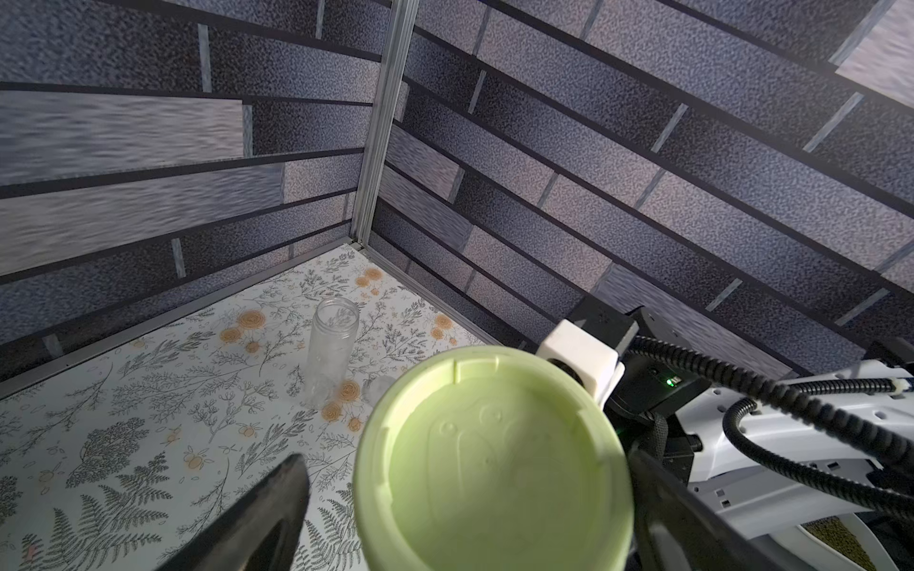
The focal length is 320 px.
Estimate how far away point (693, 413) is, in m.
0.275
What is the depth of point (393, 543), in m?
0.073
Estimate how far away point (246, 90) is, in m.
0.464
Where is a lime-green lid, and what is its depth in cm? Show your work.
Location: (490, 478)
Endpoints: (357, 458), (624, 458)
Size in the image = 624 - 357 = 267 px
True size: about 7.3 cm
Depth = focal length * true size / size in the image = 320 * 7.3 / 267 = 8.7 cm
